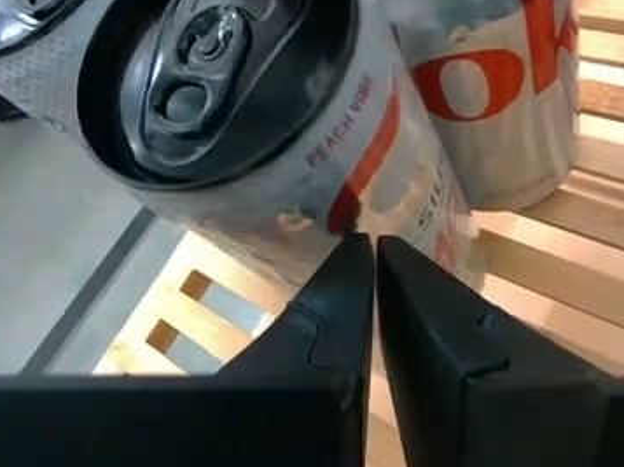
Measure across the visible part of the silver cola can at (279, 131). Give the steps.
True span ≈ 5.8 cm
Endpoints: (136, 195), (408, 75)
Span in pixels = √((408 − 136)² + (195 − 75)²) = 297 px
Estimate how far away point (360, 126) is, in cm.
10.3
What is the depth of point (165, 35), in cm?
11.0
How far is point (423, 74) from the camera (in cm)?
15.4
